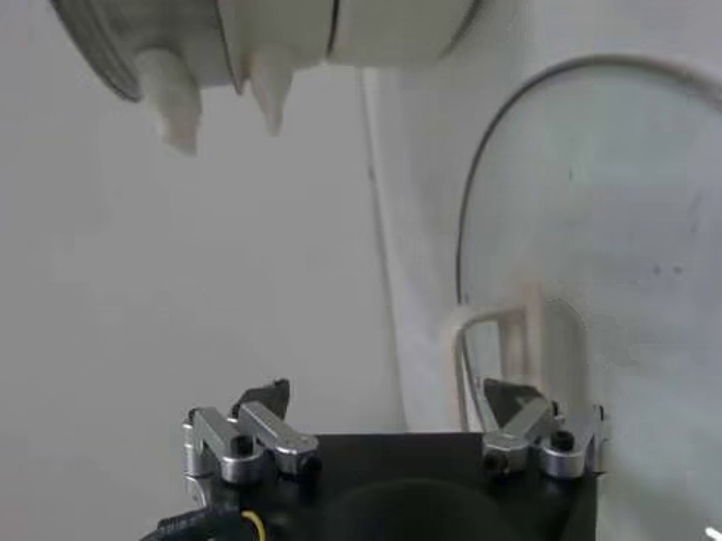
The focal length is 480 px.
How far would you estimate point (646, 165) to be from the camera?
18.6 cm

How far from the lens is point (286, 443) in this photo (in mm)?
161

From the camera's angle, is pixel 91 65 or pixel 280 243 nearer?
pixel 91 65

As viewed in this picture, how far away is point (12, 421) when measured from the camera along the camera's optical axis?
588 mm

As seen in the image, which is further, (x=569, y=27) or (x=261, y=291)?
(x=261, y=291)

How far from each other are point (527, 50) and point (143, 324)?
532 mm

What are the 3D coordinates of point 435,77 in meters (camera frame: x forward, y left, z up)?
(0.374, -0.058, 0.149)

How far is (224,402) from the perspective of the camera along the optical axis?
0.63 meters

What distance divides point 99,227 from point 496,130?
1.589 ft

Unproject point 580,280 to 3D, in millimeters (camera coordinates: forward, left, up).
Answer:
(236, -108, -5)

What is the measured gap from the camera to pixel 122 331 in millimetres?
597

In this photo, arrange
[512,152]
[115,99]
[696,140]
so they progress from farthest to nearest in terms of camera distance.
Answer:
[115,99] > [512,152] > [696,140]

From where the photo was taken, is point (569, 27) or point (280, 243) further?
point (280, 243)

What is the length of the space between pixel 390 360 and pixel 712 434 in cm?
50.3

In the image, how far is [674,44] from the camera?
168 millimetres

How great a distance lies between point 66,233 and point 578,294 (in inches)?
22.25

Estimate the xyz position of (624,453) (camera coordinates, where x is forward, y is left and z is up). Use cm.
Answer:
(22.5, -12.4, -8.6)

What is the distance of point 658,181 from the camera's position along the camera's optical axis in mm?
182

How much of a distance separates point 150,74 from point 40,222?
41.1 centimetres

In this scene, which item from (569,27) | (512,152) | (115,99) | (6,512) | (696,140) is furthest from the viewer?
(6,512)

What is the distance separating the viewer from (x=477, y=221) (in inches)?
13.48

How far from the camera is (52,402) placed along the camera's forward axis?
0.59m

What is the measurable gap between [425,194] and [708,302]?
0.954ft
